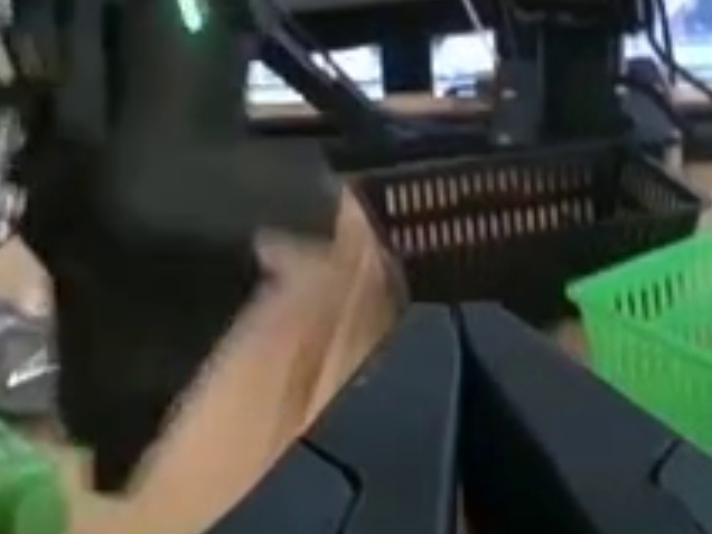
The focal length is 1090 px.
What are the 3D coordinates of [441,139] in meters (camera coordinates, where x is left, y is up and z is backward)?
(-0.058, 0.086, -0.727)

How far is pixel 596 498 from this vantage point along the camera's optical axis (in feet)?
0.222

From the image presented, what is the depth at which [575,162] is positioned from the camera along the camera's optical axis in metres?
0.603

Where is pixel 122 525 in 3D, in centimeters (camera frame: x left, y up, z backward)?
(8.5, -9.3, -40.8)

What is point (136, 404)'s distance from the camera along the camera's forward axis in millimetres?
307

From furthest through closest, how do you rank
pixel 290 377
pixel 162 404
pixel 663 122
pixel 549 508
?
pixel 663 122, pixel 290 377, pixel 162 404, pixel 549 508

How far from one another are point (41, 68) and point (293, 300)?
0.291m

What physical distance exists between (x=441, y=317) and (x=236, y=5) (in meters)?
0.217

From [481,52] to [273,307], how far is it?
55.5 centimetres

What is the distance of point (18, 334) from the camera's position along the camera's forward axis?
522 millimetres

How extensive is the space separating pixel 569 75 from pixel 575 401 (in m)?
0.645

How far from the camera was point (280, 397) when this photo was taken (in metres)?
0.480

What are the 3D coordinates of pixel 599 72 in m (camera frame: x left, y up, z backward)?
(-0.157, 0.126, -0.695)

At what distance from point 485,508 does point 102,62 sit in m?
0.228

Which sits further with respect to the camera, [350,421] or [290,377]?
[290,377]

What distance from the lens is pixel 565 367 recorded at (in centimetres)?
8.9

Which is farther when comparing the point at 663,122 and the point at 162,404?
the point at 663,122

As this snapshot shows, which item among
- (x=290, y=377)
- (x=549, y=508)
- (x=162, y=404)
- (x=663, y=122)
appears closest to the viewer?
(x=549, y=508)

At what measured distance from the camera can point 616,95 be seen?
2.304 ft

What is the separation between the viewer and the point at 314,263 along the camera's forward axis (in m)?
0.604

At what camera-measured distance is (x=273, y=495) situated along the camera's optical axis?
0.068 m

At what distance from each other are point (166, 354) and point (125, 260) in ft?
0.191

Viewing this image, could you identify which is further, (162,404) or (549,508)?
(162,404)
